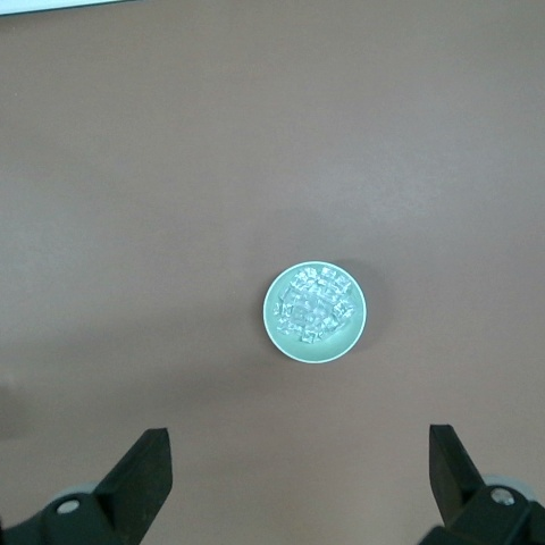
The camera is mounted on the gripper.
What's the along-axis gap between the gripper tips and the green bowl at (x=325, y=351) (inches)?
16.6 inches.

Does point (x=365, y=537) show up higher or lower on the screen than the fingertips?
Lower.

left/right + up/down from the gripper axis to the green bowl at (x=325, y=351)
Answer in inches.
Right: 0.4 inches, down: 3.7 inches.

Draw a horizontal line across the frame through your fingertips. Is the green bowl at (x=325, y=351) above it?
Yes.

